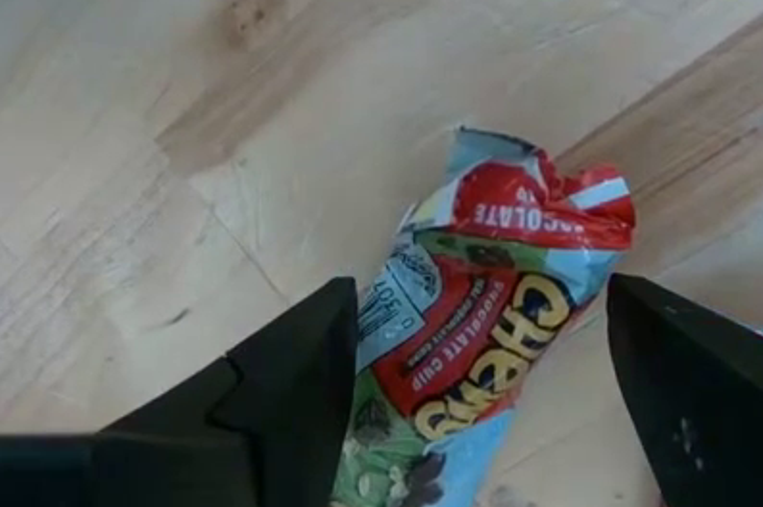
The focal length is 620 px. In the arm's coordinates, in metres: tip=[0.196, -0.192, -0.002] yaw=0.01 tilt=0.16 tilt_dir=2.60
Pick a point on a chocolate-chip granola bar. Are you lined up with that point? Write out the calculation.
Chocolate-chip granola bar: at (464, 321)
Spot straight below the gripper: (477, 293)
Gap right in the picture ~ -0.001 m
Gap up in the picture ~ 0.002 m
Picture right, in the arm's axes = (cos(yaw), sin(yaw)) = (cos(0.01), sin(0.01)) = (1.000, 0.010)
Picture up, in the arm's axes = (-sin(yaw), cos(yaw)) = (-0.010, 1.000)
Move = gap right * picture right + gap up * picture up = -0.001 * (1.000, 0.010) + 0.002 * (-0.010, 1.000) = (-0.001, 0.002) m
Target = tip + move = (0.196, -0.192) + (-0.001, 0.002) = (0.195, -0.190) m
Length of the move = sqrt((-0.001)**2 + 0.002**2) = 0.002 m
Lined up (within 0.02 m)? 0.002 < 0.02, so yes
